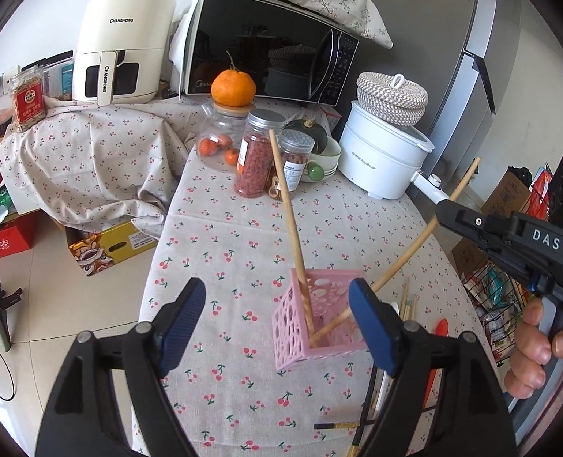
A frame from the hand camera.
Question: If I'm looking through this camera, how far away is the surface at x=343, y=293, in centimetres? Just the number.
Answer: 22.2

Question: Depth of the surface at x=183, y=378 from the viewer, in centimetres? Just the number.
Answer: 17.2

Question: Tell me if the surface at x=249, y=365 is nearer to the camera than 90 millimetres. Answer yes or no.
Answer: no

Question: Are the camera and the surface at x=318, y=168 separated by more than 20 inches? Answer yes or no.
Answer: no

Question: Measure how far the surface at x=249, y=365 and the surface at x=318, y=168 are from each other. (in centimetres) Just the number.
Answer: 32.4

